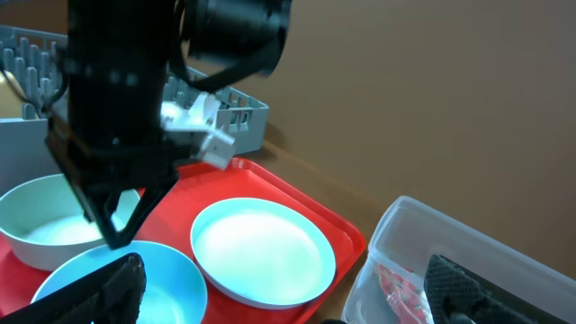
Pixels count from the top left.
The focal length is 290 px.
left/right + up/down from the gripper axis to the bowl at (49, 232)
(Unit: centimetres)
Left by 24.8 cm and down by 12.2 cm
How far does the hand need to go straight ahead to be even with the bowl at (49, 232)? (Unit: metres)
0.170 m
